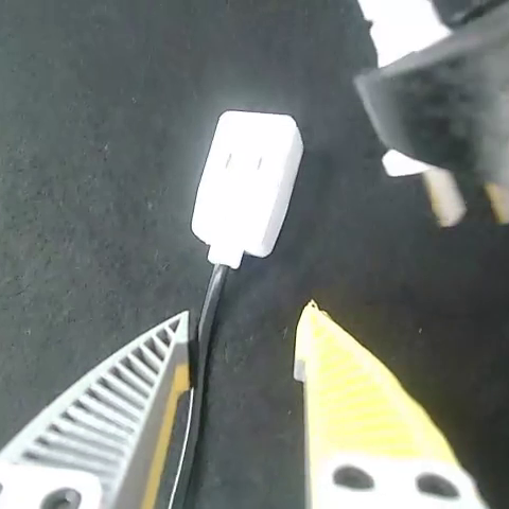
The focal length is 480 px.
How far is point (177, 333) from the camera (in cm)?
11.4
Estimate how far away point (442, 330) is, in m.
0.156
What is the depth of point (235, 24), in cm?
23.3
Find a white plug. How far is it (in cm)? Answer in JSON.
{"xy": [250, 172], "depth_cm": 17.5}
